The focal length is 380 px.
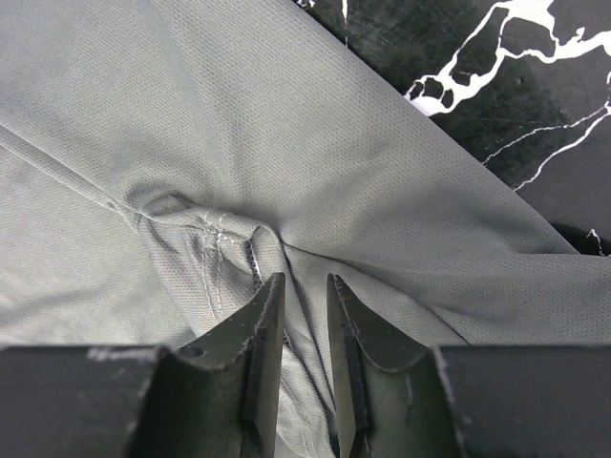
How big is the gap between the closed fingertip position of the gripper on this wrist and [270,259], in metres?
0.03

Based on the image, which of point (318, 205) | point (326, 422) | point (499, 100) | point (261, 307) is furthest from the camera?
point (326, 422)

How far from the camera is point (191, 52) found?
0.476 feet

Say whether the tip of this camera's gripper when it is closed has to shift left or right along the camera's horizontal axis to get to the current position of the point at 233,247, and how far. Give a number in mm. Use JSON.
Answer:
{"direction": "left", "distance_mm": 31}

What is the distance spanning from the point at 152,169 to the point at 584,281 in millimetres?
186

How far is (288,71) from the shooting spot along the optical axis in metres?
0.14

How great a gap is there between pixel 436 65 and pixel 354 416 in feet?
0.39

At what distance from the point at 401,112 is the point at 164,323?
163 mm

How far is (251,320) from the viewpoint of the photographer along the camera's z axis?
0.317 ft

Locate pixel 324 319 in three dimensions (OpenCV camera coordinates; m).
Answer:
(0.007, 0.041, 0.179)

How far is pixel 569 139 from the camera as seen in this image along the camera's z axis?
13.4 centimetres

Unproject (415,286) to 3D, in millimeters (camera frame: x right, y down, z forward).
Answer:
(47, 24, 166)

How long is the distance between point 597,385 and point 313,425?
7.46 inches

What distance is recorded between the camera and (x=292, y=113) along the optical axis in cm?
14.8

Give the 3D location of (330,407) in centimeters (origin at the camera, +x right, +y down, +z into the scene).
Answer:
(1.1, 9.1, 19.5)

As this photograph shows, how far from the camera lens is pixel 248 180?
0.16 meters

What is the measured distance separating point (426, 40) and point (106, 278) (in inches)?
7.53

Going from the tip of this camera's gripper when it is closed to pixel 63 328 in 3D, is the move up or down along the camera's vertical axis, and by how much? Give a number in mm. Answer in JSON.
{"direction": "down", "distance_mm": 38}

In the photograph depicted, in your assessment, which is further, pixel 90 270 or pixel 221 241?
pixel 90 270

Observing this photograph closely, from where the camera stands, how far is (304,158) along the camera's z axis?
155mm

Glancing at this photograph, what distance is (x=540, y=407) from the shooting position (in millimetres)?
31

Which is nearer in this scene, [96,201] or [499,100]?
[499,100]

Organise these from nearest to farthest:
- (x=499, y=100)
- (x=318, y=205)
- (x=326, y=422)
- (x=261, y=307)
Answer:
(x=261, y=307), (x=499, y=100), (x=318, y=205), (x=326, y=422)

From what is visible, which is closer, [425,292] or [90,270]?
[425,292]

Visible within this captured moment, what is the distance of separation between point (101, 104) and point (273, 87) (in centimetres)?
8.1

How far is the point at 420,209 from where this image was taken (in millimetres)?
153

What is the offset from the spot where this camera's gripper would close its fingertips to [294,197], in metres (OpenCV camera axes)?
(-0.005, -0.035, 0.013)
